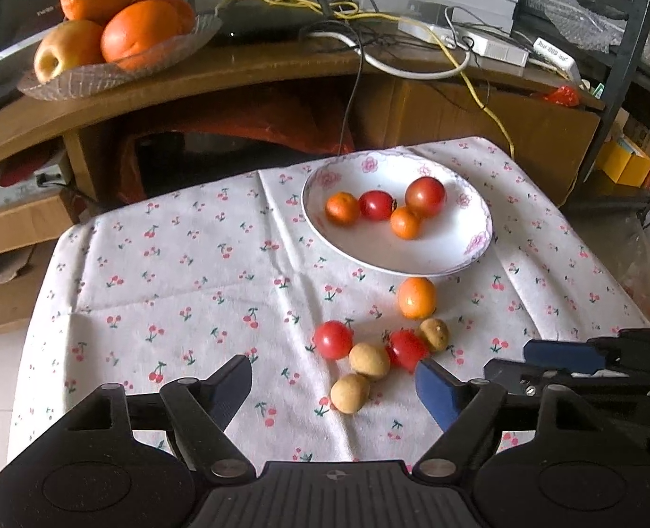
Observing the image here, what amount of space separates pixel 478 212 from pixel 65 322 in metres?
0.396

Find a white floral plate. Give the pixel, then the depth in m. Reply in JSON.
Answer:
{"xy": [469, 246], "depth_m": 0.300}

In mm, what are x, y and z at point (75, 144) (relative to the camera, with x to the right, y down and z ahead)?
(-278, -136, 305)

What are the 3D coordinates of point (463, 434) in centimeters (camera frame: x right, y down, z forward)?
(3.1, 3.8, 6.8)

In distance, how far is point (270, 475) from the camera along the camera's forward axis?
0.056 metres

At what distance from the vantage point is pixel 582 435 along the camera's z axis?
5.7 centimetres

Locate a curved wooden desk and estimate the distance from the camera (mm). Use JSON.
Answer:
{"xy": [252, 76], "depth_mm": 319}

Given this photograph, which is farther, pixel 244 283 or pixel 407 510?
pixel 244 283

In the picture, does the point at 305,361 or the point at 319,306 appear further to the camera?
the point at 319,306

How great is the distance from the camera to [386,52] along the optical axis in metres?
0.376

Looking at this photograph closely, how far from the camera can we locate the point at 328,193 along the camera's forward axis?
34.8 centimetres

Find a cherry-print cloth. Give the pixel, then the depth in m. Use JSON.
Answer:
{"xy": [171, 274], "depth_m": 0.294}

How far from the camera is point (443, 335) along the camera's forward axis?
0.805ft

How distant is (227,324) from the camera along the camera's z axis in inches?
10.44

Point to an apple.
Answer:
[73, 46]

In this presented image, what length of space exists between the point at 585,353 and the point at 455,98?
1.244 feet

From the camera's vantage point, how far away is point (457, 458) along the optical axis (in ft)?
0.197

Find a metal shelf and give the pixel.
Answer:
[628,58]

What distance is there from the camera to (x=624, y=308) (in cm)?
28.3

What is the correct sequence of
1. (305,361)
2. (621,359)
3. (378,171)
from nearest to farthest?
(621,359)
(305,361)
(378,171)

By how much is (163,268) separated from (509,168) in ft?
1.416

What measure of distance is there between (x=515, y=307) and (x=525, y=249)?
0.257 feet
